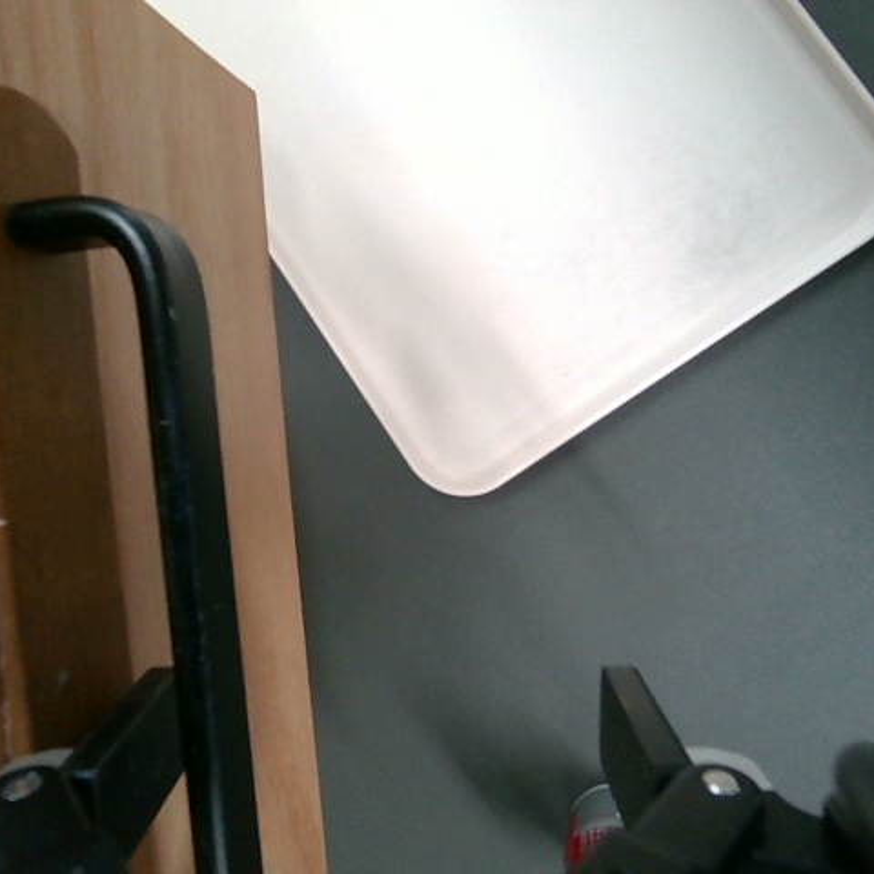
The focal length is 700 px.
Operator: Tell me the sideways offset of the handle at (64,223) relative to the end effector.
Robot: Should be 6.0 centimetres to the left.
